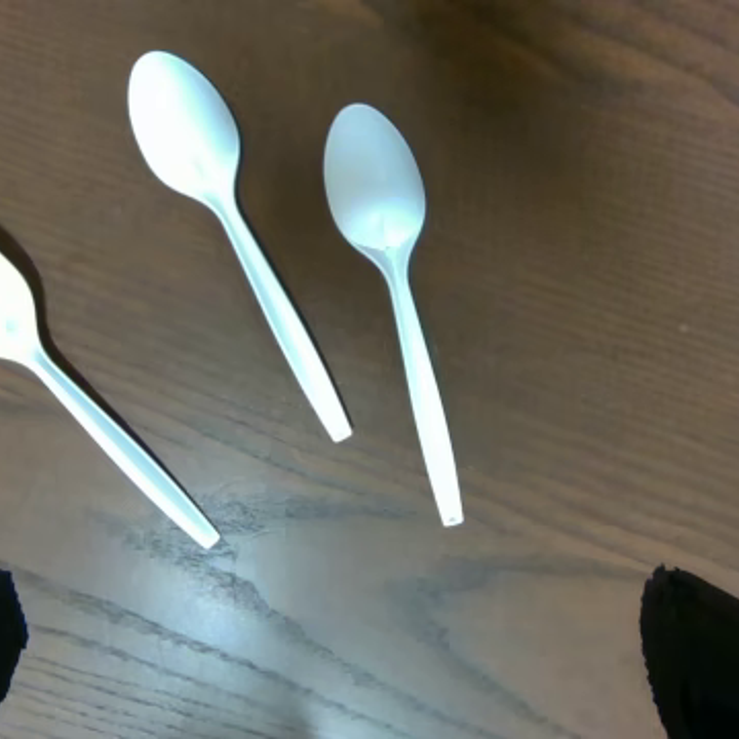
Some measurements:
**Please report the left/right offset of the white utensil at (187, 140) from the gripper. Round it. Spell it out.**
Five centimetres to the left

**How far forward of the tool tip is the white utensil at (187, 140), along the tool axis? Round it. Spell it out.**
Twenty centimetres

